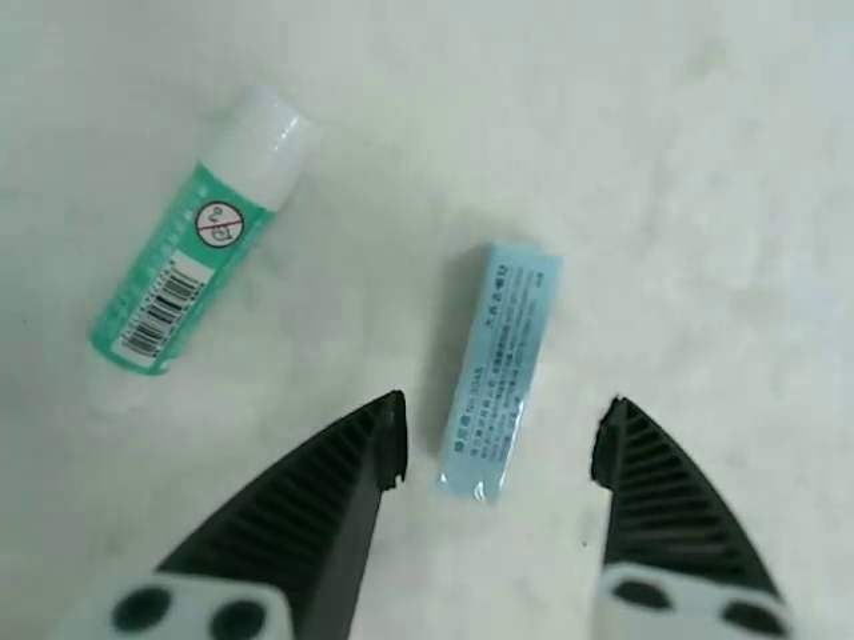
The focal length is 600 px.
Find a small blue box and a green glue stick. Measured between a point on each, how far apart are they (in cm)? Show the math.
Small blue box: at (501, 367), depth ≈ 13.5 cm
Green glue stick: at (188, 240), depth ≈ 12.6 cm
Gap in the image plane ≈ 7.2 cm
Depth gap = 13.5 - 12.6 = 0.9 cm
Total distance = √(gap in the image plane² + depth gap²) = √(7.2² + 0.9²) = 7.3 cm
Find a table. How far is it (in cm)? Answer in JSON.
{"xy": [667, 160], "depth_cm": 13.9}
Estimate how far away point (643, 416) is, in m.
0.12
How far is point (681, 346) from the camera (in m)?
0.15
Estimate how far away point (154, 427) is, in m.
0.15
